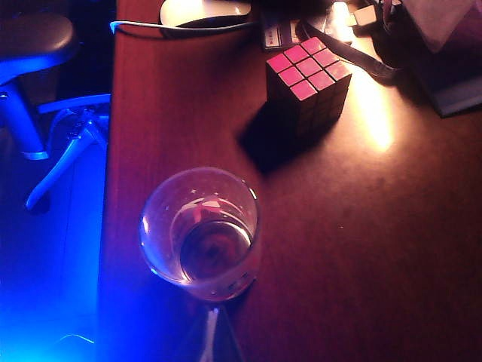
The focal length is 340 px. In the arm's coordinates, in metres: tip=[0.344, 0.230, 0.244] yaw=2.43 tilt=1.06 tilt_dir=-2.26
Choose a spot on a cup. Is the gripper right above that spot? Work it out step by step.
Cup: pixel (199, 225)
Where the gripper would land: (245, 352)
Error right in the image: about -0.040 m
Error up in the image: about 0.095 m
Image right, in the arm's axes = (cos(yaw), sin(yaw)) = (cos(2.43), sin(2.43)) = (-0.757, 0.653)
Image up, in the arm's axes = (-sin(yaw), cos(yaw)) = (-0.653, -0.757)
Move = error right * image right + error up * image up = -0.040 * (-0.757, 0.653) + 0.095 * (-0.653, -0.757) = (-0.032, -0.098) m
Goal = tip + move = (0.344, 0.230) + (-0.032, -0.098) = (0.312, 0.132) m
Distance to move = sqrt((-0.032)^2 + (-0.098)^2) = 0.103 m
Lined up (within 0.02 m)? 0.103 >= 0.02, so no
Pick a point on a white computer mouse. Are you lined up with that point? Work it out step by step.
White computer mouse: pixel (178, 13)
Where the gripper would land: (245, 352)
Error right in the image: about -0.089 m
Error up in the image: about 0.372 m
Image right, in the arm's axes = (cos(yaw), sin(yaw)) = (cos(2.43), sin(2.43)) = (-0.757, 0.653)
Image up, in the arm's axes = (-sin(yaw), cos(yaw)) = (-0.653, -0.757)
Move = error right * image right + error up * image up = -0.089 * (-0.757, 0.653) + 0.372 * (-0.653, -0.757) = (-0.176, -0.340) m
Goal = tip + move = (0.344, 0.230) + (-0.176, -0.340) = (0.168, -0.110) m
Distance to move = sqrt((-0.176)^2 + (-0.340)^2) = 0.383 m
Lined up (within 0.02 m)? 0.383 >= 0.02, so no
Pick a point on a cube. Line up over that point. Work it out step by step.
Cube: pixel (306, 78)
Where the gripper would land: (245, 352)
Error right in the image: about 0.055 m
Error up in the image: about 0.218 m
Image right, in the arm's axes = (cos(yaw), sin(yaw)) = (cos(2.43), sin(2.43)) = (-0.757, 0.653)
Image up, in the arm's axes = (-sin(yaw), cos(yaw)) = (-0.653, -0.757)
Move = error right * image right + error up * image up = 0.055 * (-0.757, 0.653) + 0.218 * (-0.653, -0.757) = (-0.184, -0.129) m
Goal = tip + move = (0.344, 0.230) + (-0.184, -0.129) = (0.160, 0.101) m
Distance to move = sqrt((-0.184)^2 + (-0.129)^2) = 0.225 m
Lined up before moving (within 0.02 m)? 0.225 >= 0.02, so no
